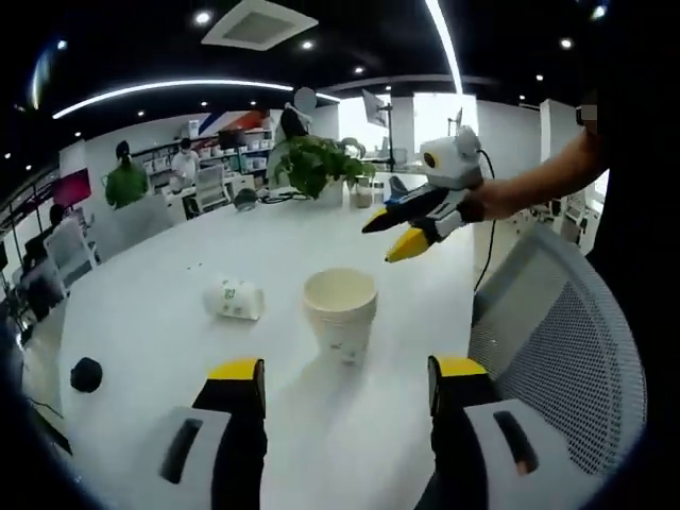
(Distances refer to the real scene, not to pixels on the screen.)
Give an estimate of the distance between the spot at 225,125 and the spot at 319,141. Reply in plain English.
The spot at 225,125 and the spot at 319,141 are 532.2 cm apart.
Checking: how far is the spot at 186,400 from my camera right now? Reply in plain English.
As far as I can tell, the spot at 186,400 is 18.3 cm from the camera.
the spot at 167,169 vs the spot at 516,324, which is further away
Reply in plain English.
Comparing the spot at 167,169 with the spot at 516,324, the object at greater depth is the spot at 167,169.
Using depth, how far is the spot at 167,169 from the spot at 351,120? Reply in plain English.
Measured point to point, the spot at 167,169 and the spot at 351,120 are 462.0 cm apart.
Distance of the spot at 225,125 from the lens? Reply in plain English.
The camera is separated from the spot at 225,125 by 435.6 cm.
